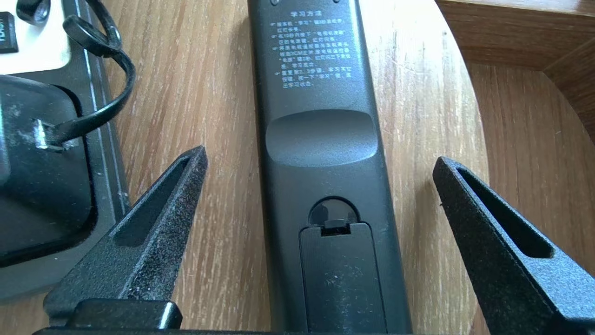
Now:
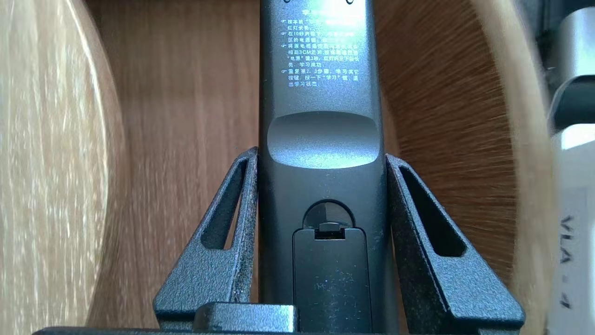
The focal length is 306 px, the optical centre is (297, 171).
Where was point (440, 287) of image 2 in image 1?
on the gripper
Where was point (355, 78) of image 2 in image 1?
moved
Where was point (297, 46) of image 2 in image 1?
moved
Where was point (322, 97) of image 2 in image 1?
moved
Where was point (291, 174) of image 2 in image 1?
moved
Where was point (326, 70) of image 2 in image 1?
moved
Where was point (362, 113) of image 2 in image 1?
moved
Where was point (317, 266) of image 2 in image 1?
moved
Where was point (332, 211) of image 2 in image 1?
moved
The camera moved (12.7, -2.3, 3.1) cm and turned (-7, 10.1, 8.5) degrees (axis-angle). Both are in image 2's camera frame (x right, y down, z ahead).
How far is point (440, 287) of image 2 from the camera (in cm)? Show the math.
Same point in image 1: it moves with the camera, so can't triangulate
Estimated depth ~ 6.1 cm
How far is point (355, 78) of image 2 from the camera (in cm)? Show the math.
Same point in image 1: it moved, so can't triangulate
Estimated depth ~ 9.3 cm
